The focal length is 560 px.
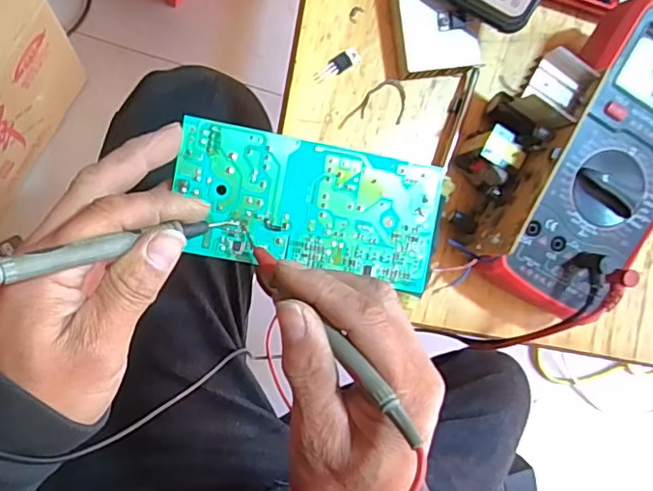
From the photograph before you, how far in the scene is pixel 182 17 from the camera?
0.897 metres

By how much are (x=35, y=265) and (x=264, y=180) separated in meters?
0.132

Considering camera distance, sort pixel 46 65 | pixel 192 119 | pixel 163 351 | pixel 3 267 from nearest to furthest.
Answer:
pixel 3 267 < pixel 192 119 < pixel 163 351 < pixel 46 65

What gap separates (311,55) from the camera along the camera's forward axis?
0.357 meters

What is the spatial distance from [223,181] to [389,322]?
118 millimetres

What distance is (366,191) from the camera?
319mm

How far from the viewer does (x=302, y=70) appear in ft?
1.168

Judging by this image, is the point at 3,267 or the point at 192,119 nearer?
the point at 3,267

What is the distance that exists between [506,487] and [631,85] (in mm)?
729

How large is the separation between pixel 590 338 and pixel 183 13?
2.537 feet

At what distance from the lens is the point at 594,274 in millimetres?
340

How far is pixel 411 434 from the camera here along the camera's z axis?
0.231 metres

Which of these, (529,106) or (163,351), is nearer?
(529,106)

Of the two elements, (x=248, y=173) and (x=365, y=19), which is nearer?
(x=248, y=173)

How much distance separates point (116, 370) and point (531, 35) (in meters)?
0.331

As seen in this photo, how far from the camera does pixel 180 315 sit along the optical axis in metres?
0.396

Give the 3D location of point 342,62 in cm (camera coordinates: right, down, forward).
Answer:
(0.8, -11.2, 36.0)

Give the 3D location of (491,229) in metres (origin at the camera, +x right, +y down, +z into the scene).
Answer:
(0.096, -0.008, 0.347)

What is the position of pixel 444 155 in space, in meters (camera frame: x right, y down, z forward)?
(0.072, -0.055, 0.367)

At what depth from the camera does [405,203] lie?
0.323 m

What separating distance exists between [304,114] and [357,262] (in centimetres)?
10.3

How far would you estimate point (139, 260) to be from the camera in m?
0.245

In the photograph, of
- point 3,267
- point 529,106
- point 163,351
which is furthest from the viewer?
point 163,351
